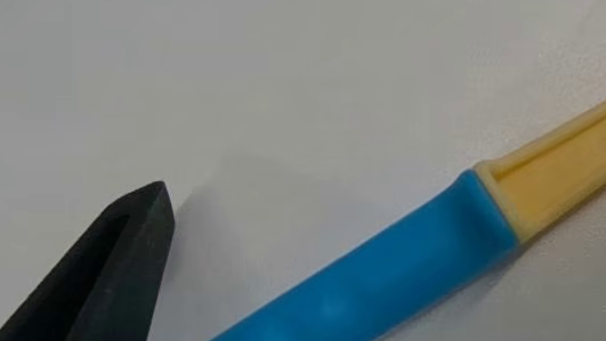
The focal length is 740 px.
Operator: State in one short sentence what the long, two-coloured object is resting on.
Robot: It appears to be resting on a plain, pale surface.
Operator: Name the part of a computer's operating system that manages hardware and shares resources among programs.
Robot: The kernel
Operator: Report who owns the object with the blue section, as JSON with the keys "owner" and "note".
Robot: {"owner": null, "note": "The photo can't show who owns it."}
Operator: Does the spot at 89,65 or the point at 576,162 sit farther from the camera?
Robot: spot at 89,65
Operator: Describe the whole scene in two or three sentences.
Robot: A plain, pale grey-white surface fills most of the view. A long object with a smooth blue section and a yellowish section runs diagonally in from the right, and a dark, tapered tip, probably part of the gripper, pokes in at the lower left. Soft shadows fall on the surface around them.
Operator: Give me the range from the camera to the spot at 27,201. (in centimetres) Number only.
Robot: 13.7
